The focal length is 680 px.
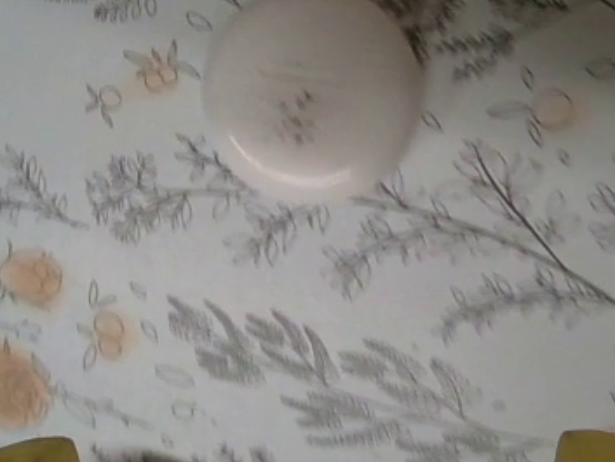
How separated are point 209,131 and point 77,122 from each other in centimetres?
3.6

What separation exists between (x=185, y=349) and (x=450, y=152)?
90 millimetres

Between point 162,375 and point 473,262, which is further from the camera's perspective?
point 162,375

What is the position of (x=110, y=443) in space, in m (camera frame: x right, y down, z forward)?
(-0.059, 0.063, 0.205)

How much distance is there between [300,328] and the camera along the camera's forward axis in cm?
18.4

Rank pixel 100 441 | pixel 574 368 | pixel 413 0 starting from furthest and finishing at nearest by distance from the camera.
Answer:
1. pixel 100 441
2. pixel 574 368
3. pixel 413 0

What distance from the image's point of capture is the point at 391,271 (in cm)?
17.5

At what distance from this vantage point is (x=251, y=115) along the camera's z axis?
166 millimetres

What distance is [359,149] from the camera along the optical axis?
163 mm

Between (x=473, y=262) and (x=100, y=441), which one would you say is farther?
(x=100, y=441)

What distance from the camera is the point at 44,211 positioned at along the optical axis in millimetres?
185

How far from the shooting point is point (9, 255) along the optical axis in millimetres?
191

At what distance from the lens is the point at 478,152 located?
16.3 cm

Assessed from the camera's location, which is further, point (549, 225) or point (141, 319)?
point (141, 319)

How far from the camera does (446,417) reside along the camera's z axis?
18.5 centimetres

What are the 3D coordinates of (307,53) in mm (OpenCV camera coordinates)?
(0, -42, 160)

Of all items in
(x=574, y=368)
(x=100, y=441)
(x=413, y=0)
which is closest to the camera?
(x=413, y=0)

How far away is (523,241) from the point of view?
0.549 feet

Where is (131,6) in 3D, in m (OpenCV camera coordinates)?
(-0.043, -0.055, 0.165)

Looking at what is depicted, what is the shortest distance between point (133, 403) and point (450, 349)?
9.2cm

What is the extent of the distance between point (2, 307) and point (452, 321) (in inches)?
4.99

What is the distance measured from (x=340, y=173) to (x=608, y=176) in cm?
6.4

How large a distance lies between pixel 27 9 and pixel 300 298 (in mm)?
102
